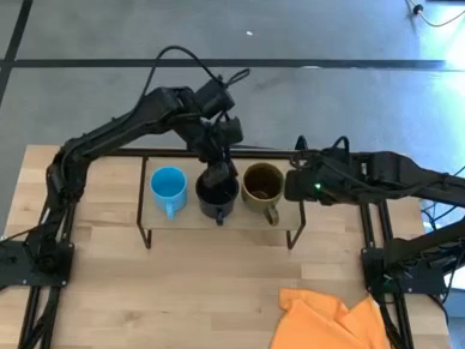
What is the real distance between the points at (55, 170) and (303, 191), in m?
0.50
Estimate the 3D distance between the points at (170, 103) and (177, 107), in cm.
1.4
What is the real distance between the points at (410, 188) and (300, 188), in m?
0.21
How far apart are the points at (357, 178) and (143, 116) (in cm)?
39.5
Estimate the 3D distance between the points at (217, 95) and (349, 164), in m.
0.27
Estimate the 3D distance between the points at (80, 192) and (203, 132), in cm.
27.0
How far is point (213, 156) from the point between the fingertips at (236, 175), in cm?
10.0
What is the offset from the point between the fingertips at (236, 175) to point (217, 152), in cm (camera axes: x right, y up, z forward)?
-4.6, 4.0, -8.0
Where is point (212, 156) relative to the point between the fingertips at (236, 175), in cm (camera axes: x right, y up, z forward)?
-5.6, 3.2, -7.8
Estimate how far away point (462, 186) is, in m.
0.64
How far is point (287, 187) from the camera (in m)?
0.79
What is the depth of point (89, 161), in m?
0.71
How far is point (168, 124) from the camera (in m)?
0.70
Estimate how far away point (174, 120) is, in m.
0.69
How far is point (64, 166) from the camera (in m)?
0.75
